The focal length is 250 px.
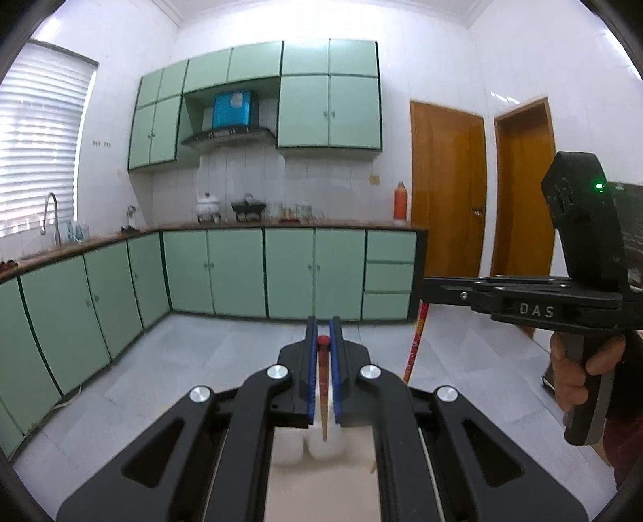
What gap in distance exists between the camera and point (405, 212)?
203.3 centimetres

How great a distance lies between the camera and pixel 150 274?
1667 mm

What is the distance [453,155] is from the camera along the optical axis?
2.076 m

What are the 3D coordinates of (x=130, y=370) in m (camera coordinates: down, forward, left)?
(0.688, 1.106, 1.210)

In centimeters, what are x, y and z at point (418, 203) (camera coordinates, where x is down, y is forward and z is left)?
(-54.9, 221.2, -93.0)

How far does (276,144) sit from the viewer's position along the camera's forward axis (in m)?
1.726

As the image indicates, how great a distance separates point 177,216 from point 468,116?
3306 mm

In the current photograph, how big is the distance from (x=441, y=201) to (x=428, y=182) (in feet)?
0.753

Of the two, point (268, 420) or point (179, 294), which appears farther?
point (179, 294)

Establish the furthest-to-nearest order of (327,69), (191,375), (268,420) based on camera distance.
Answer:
1. (327,69)
2. (191,375)
3. (268,420)

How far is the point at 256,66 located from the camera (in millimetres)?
1535

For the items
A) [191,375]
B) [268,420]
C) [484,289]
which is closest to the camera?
[268,420]

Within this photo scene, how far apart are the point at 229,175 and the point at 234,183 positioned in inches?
4.15

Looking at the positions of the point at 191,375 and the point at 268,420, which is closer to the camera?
the point at 268,420

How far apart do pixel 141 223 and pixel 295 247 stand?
176.9cm

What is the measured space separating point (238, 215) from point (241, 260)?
1.439ft

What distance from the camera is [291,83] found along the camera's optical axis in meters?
1.581

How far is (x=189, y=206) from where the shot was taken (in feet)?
7.540

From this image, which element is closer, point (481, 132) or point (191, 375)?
point (191, 375)

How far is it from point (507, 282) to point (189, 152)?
8.187 feet

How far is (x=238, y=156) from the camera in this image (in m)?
2.181

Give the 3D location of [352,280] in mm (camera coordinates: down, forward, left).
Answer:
(147, 1835, -229)

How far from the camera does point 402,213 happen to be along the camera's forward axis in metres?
2.030
